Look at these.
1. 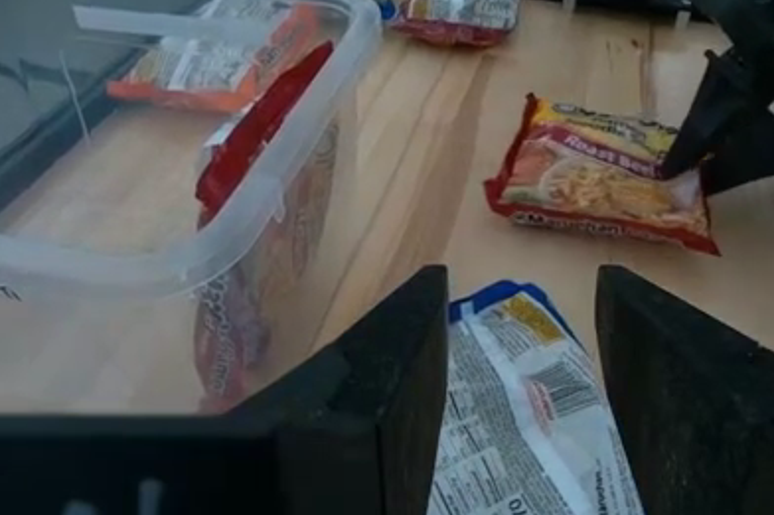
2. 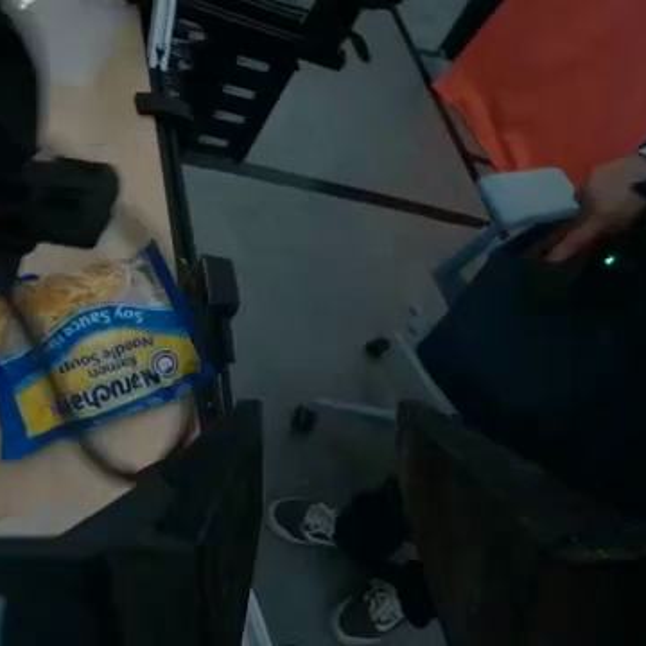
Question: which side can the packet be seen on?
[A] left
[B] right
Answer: A

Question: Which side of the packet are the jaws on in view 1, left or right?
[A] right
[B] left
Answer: B

